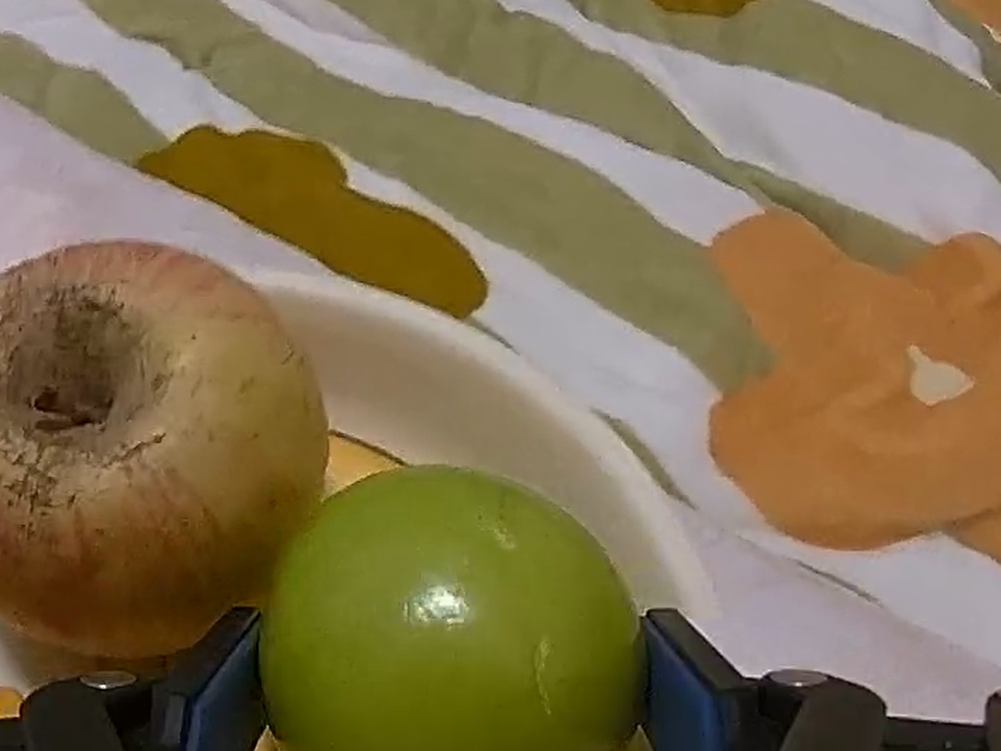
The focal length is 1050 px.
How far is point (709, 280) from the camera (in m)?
0.533
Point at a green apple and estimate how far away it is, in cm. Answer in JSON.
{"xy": [449, 643], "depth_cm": 11.5}
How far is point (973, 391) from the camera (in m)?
0.481
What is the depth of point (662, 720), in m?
0.118
